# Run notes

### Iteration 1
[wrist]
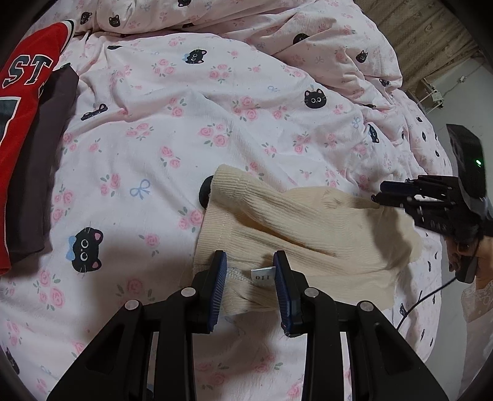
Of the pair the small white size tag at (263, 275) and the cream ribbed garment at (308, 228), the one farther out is the cream ribbed garment.
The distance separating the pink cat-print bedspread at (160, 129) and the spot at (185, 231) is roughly 96 mm.
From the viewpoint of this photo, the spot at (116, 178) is 117 mm away.

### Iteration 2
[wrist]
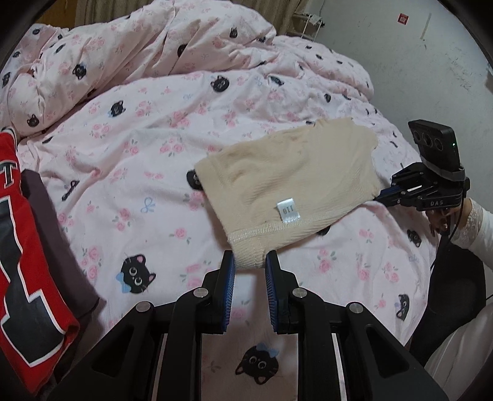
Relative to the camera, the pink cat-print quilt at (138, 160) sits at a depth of 184 mm.
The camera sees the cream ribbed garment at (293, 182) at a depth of 188 mm.
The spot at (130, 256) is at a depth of 126 mm.
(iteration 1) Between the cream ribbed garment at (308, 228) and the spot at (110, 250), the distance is 150 mm.
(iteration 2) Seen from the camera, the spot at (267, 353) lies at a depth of 102 mm.

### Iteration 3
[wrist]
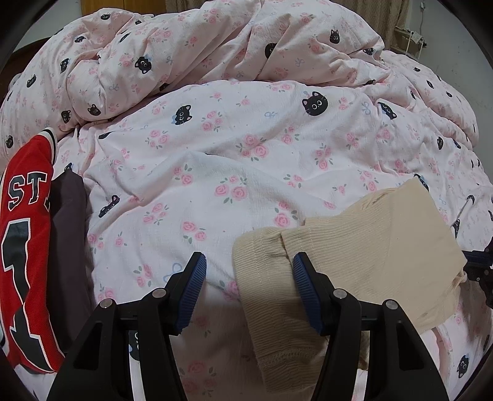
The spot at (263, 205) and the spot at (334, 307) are 101 mm apart.
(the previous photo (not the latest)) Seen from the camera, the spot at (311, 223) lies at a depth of 161 mm.
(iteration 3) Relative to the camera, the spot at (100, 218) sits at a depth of 156 mm.
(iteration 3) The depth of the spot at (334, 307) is 67 mm.
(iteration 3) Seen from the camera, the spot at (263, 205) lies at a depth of 155 mm.
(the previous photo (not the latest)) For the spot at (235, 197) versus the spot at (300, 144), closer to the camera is the spot at (235, 197).
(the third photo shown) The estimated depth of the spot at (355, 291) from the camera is 99 mm.
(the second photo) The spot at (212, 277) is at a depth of 93 mm.
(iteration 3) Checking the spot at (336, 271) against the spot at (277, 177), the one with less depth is the spot at (336, 271).
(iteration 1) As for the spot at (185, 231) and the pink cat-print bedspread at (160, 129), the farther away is the pink cat-print bedspread at (160, 129).
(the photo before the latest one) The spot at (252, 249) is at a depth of 129 mm.
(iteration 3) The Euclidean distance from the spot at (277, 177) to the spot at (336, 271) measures 104 mm.
